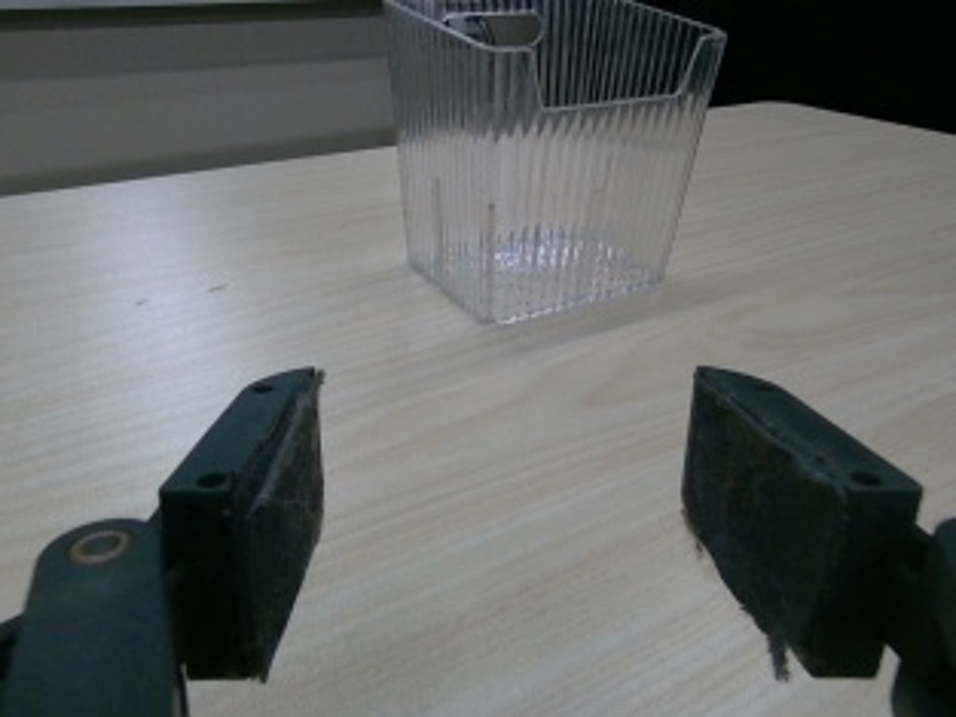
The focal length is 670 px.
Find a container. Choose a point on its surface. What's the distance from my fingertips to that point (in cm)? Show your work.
Where the fingertips would meet: at (508, 410), depth: about 11.4 cm
Container: at (536, 175), depth: about 24.0 cm
Ahead = object depth - fingertip depth = 24.0 - 11.4 = 12.6 cm
Right of the fingertips: about 2.1 cm
Down from the fingertips: about -7.7 cm
Straight-line distance = sqrt(ahead^2 + right^2 + down^2) = sqrt(12.6^2 + 2.1^2 + (-7.7)^2) = 14.9 cm
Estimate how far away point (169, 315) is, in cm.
27.9
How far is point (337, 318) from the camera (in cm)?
27.8
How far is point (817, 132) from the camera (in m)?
0.57
